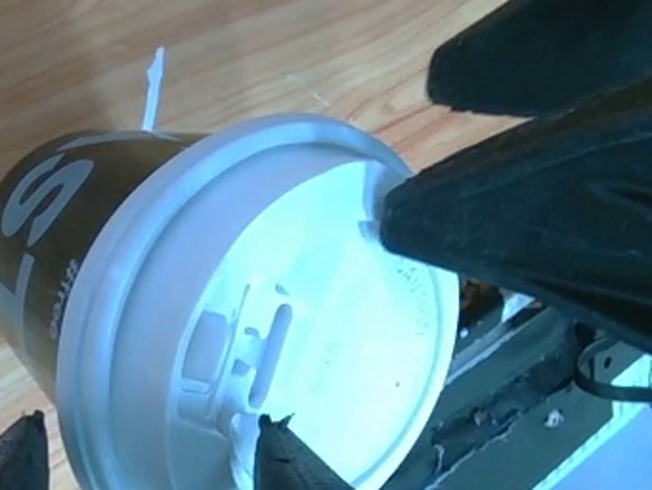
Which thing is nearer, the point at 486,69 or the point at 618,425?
the point at 486,69

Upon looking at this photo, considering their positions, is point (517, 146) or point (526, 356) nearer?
point (517, 146)

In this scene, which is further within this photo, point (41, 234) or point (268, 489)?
point (41, 234)

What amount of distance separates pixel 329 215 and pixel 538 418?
301 millimetres

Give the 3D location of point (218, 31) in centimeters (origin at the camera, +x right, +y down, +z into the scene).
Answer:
(-3.2, -6.2, 24.8)

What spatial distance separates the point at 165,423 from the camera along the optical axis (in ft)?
0.43

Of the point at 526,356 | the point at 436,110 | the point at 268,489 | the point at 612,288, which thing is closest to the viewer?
the point at 268,489

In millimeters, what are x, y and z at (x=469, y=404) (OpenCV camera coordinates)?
(63, 73, 387)

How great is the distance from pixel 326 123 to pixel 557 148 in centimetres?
4.1

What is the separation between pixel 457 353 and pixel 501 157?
23.9cm

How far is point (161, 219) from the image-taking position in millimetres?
137

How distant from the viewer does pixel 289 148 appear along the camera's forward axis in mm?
150

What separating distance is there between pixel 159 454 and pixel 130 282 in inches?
1.15

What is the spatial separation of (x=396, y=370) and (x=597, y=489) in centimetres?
36.4

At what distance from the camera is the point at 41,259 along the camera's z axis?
16.9 cm

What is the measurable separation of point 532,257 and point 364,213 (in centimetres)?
3.0

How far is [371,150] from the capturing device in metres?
0.16

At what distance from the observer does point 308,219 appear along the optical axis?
0.15 metres

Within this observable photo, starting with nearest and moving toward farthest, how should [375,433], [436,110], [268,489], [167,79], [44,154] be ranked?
1. [268,489]
2. [375,433]
3. [44,154]
4. [167,79]
5. [436,110]

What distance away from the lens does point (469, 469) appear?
394mm

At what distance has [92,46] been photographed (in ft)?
0.72

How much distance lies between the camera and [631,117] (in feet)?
0.42

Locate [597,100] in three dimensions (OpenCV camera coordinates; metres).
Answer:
(0.040, -0.021, 0.139)
